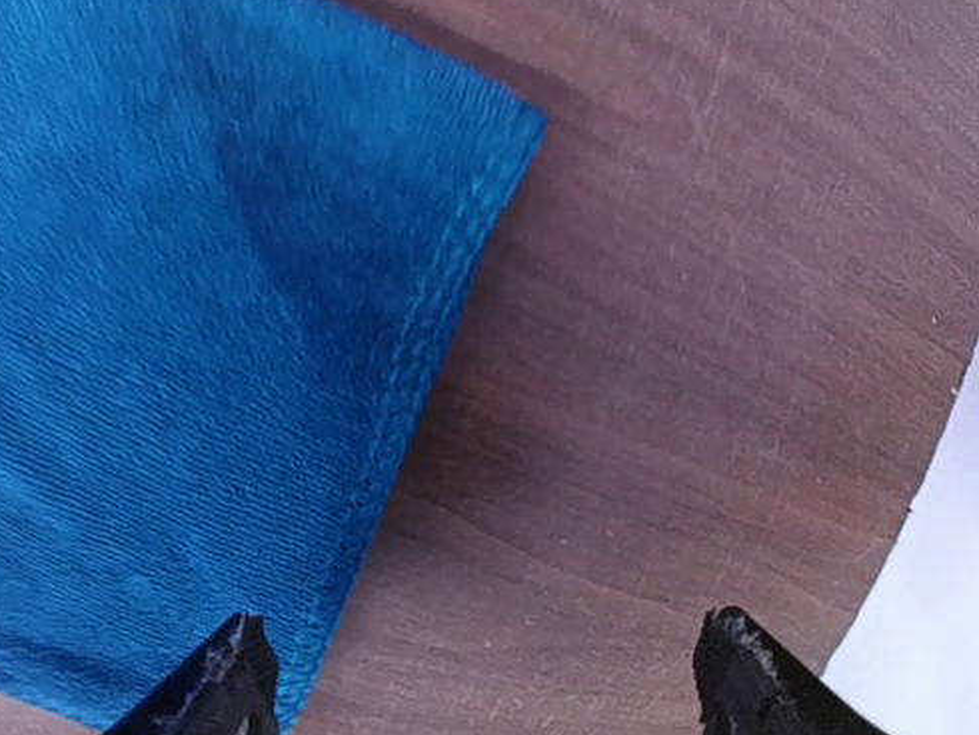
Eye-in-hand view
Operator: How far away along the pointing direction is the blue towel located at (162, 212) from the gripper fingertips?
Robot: ~0.032 meters
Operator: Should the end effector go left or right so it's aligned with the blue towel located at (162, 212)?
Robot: Left
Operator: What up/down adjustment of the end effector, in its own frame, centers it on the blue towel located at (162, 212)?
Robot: Up 0.058 meters
